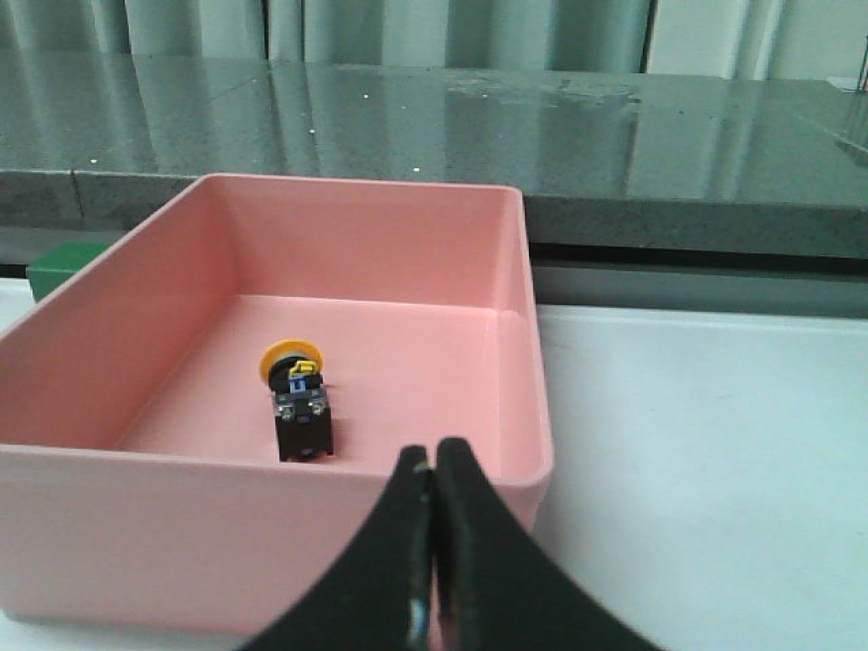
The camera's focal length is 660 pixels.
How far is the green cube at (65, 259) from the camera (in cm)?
50.8
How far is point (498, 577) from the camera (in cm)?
7.3
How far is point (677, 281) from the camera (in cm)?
52.4
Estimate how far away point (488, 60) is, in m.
1.02
